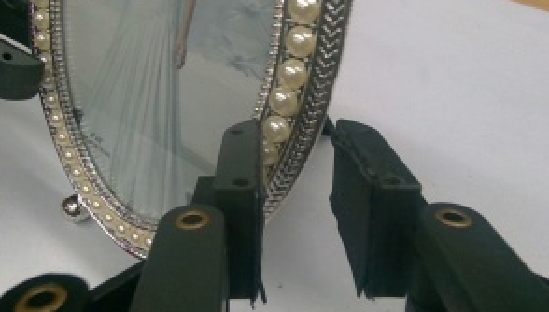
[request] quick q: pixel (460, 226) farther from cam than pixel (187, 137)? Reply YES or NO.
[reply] NO
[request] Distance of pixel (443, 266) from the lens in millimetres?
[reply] about 61 mm
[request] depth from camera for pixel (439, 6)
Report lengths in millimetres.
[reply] about 317 mm
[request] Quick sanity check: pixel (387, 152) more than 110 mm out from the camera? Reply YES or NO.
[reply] NO
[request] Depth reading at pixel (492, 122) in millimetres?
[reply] about 233 mm
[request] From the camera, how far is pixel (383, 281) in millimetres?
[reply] about 79 mm
